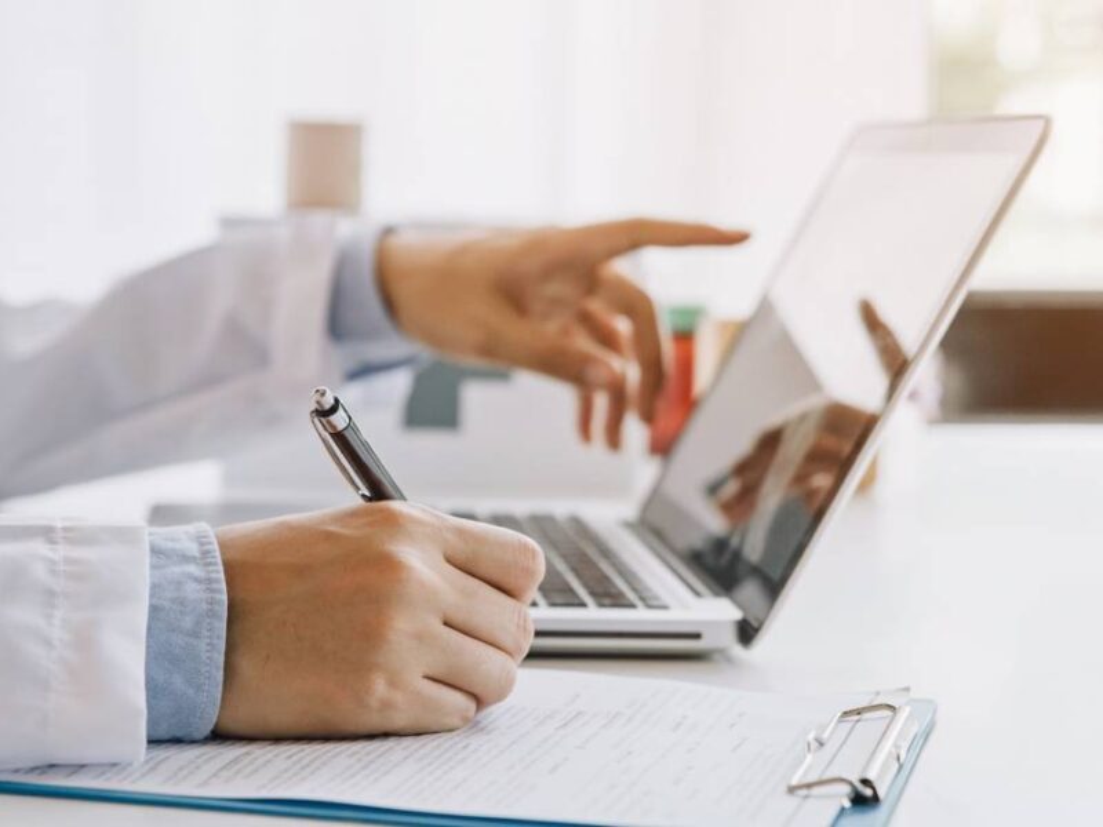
Of the laptop keyboard and the black pen, nearest the camera position is the black pen.
From the viewpoint of this photo, the metal clipboard clip at [874, 762] is 1.00 meters away.
Judging by eye, the laptop at [785, 400] is 1.45 meters from the camera.
The distance from the camera to point [546, 415] is 1.98 meters.
Measured from the camera, point [10, 565] is 1.04 meters away.
From the lens, point [269, 345] is about 1.76 meters away.
